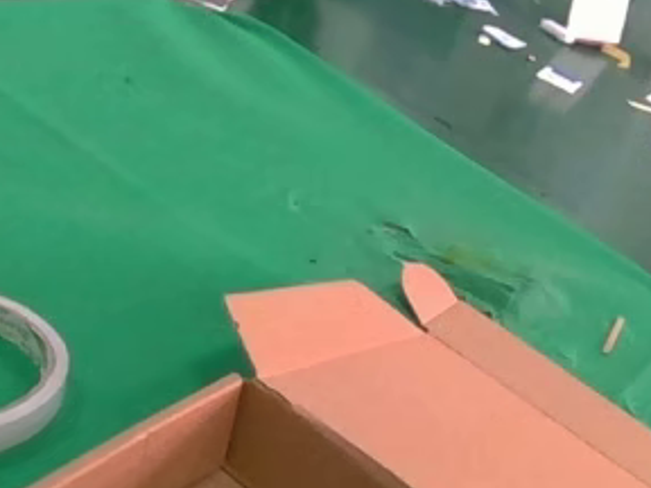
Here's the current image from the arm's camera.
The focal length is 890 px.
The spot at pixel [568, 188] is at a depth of 2.748 meters.
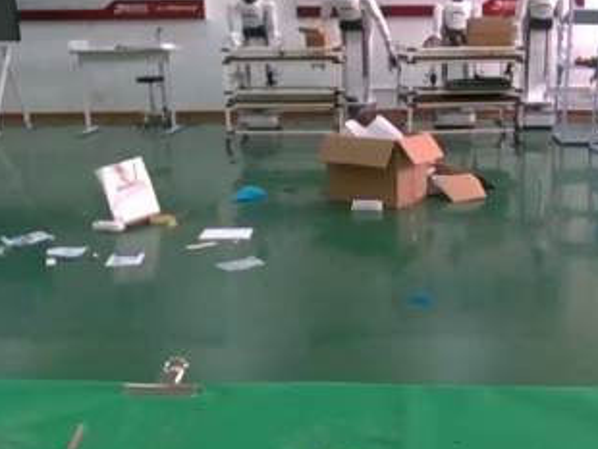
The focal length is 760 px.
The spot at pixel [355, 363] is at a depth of 2.689 meters.
